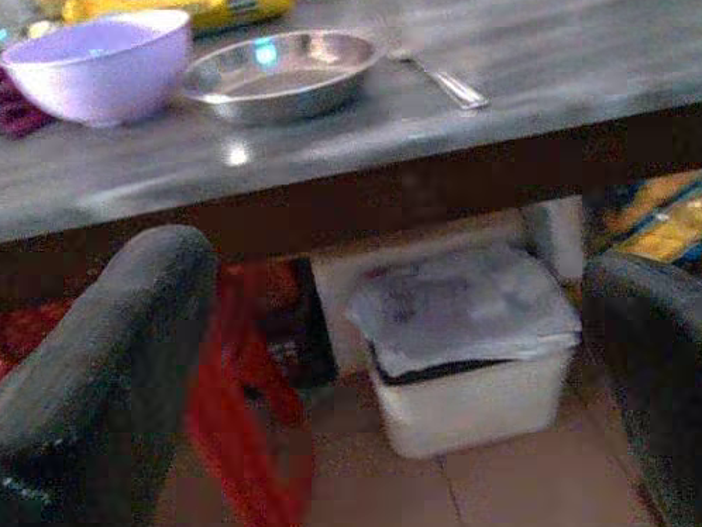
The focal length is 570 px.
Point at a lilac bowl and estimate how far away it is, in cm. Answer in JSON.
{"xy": [107, 71], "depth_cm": 39.1}
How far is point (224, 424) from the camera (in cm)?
65.5
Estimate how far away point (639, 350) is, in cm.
8.4
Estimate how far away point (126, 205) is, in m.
0.34
